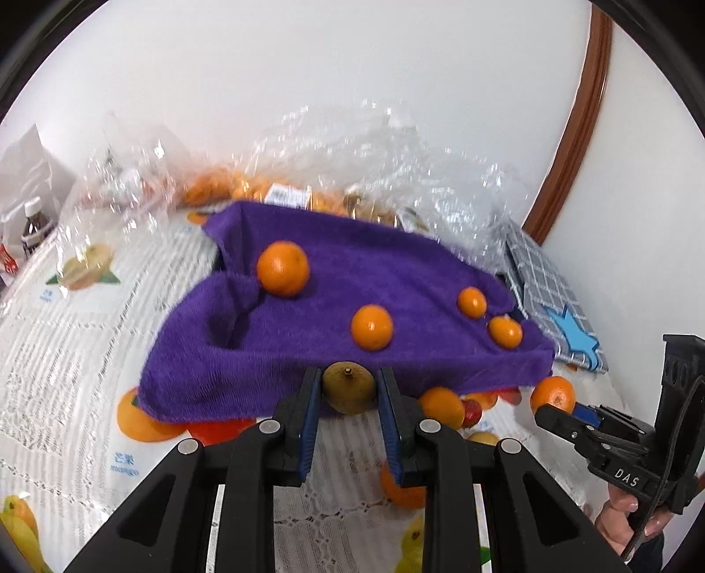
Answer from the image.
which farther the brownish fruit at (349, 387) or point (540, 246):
Point (540, 246)
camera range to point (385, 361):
156 millimetres
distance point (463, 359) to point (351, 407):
106 millimetres
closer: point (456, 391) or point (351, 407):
Point (351, 407)
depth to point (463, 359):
179 millimetres
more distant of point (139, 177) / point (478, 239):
Point (478, 239)
